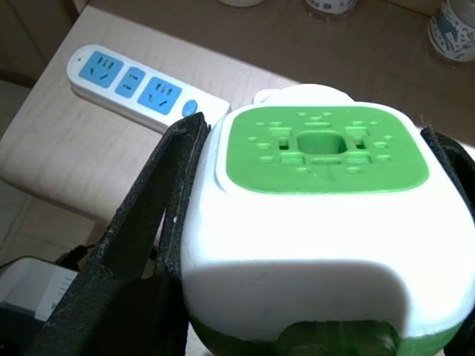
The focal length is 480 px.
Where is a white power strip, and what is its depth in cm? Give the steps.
Pixel: (129, 88)
Edges: (133, 120), (155, 70)
Apparent size = √((155 − 133)² + (120 − 70)²) = 55 px
Physical size ≈ 5.6 cm
Distance = focal length × physical size / apparent size = 480 × 5.6 / 55 = 48.9 cm
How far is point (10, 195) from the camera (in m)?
1.208
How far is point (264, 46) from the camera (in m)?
0.558
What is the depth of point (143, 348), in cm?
6.5
